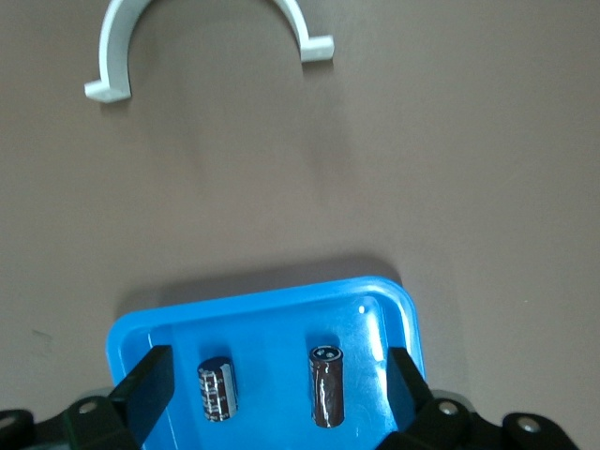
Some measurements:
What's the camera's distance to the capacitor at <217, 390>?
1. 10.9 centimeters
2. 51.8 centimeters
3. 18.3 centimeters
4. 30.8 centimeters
4
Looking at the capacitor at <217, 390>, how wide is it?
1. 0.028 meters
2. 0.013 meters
1
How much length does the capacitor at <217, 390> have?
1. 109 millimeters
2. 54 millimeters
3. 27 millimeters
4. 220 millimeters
2
